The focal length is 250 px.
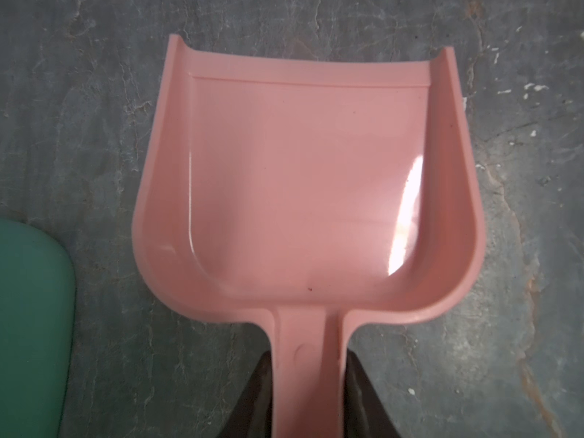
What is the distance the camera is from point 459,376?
13.0cm

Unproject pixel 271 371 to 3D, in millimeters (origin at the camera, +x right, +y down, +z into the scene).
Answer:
(-6, 44, 75)

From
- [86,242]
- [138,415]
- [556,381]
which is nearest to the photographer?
[556,381]

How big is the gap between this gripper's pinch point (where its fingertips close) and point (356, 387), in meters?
0.033

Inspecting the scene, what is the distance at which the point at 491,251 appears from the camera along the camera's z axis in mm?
132

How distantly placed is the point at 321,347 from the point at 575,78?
0.202 metres

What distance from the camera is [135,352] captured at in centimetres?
17.4

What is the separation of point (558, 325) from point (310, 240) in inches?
5.60

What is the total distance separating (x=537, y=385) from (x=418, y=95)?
0.159m

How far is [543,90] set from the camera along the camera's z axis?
135 mm

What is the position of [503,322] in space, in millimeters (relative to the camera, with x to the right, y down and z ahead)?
(119, 54, 127)

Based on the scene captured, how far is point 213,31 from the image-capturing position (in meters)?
0.188

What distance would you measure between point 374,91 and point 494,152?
8.2cm

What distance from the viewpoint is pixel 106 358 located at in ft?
0.584

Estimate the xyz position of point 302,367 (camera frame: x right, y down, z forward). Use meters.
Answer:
(0.003, 0.043, 0.075)

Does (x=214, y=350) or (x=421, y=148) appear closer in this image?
(x=421, y=148)

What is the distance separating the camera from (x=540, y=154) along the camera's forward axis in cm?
13.2

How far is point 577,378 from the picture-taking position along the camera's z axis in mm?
117

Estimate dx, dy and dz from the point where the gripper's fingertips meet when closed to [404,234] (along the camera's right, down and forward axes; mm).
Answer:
(52, -45, 28)

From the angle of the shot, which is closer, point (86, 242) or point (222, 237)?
point (222, 237)

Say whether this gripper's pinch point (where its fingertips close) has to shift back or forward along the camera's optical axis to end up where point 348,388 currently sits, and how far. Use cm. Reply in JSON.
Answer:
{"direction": "back", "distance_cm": 2.5}

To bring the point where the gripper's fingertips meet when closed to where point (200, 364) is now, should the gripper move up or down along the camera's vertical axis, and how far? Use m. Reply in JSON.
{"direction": "down", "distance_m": 0.037}

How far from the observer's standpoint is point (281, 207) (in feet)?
0.415

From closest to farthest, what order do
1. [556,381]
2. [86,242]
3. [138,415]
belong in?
[556,381]
[138,415]
[86,242]

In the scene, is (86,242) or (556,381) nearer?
(556,381)

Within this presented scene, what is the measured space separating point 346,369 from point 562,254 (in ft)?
0.478
